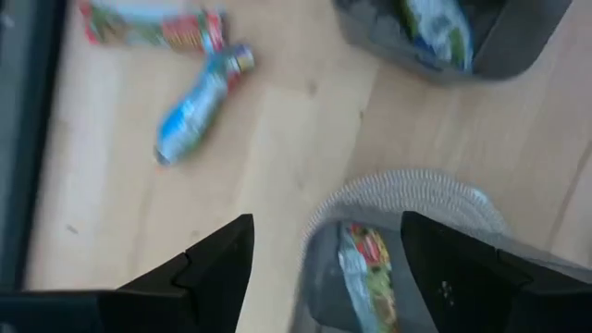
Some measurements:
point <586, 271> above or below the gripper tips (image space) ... below
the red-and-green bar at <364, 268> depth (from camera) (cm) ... 25.9
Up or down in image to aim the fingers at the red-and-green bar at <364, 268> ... down
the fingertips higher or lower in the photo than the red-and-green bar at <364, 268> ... higher
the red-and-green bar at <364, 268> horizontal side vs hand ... right
